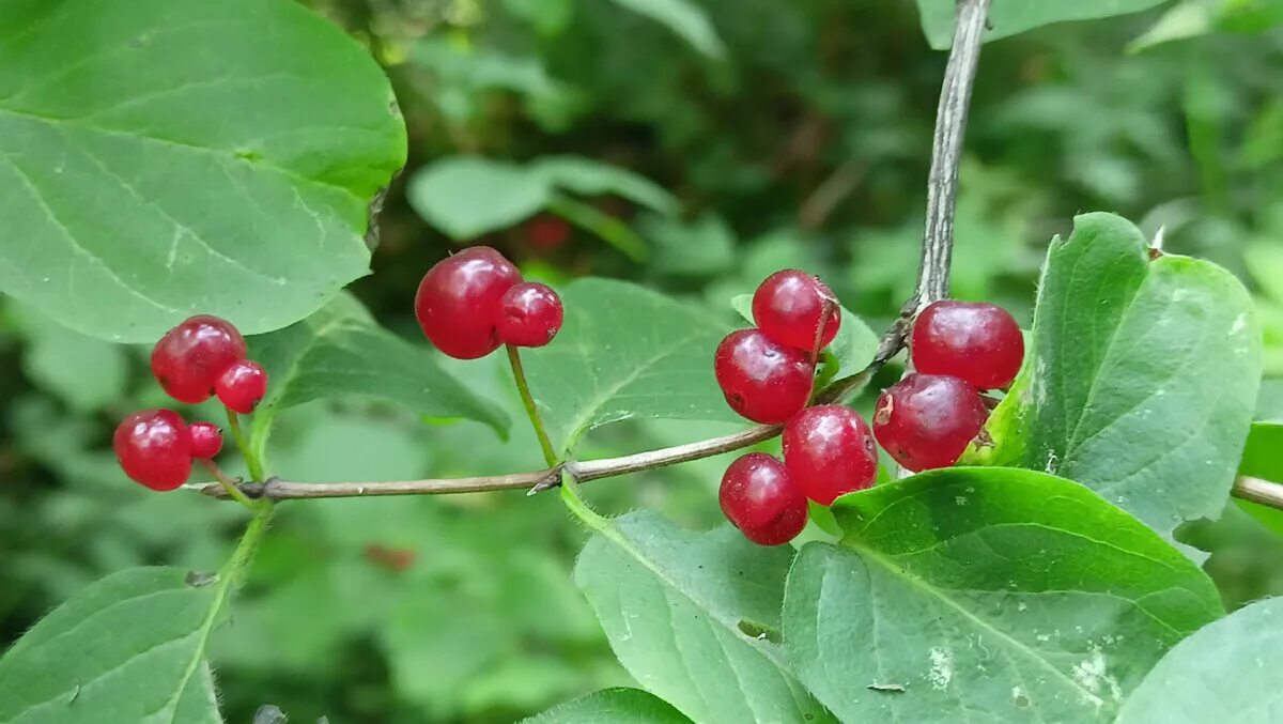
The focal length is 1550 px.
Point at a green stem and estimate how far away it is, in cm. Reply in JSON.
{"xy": [531, 405], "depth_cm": 12.5}
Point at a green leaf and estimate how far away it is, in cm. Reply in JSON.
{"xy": [1135, 375], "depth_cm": 10.9}
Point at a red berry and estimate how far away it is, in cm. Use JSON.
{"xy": [464, 302], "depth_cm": 12.1}
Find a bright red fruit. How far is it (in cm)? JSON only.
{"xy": [928, 420], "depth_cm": 10.7}
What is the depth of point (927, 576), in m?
0.107
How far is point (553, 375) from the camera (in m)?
0.142
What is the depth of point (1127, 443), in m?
0.109
